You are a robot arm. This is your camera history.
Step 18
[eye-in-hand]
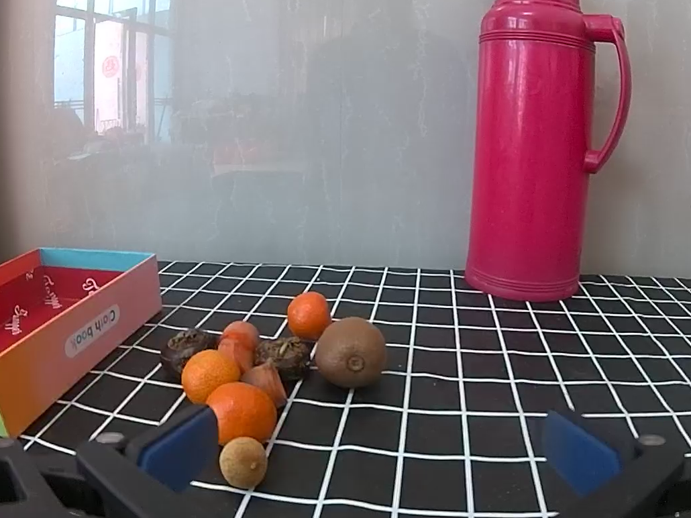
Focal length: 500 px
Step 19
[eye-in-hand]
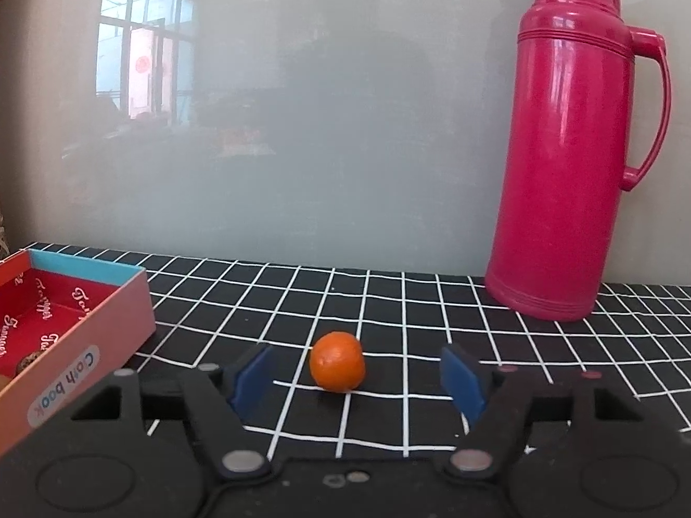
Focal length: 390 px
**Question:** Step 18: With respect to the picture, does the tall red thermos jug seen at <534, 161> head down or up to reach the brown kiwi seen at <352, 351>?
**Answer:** Down

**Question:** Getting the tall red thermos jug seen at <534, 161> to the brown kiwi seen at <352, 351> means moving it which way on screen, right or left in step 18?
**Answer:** Left

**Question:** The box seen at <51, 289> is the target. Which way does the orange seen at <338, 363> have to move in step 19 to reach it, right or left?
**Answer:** Left

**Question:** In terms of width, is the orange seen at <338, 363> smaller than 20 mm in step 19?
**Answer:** No

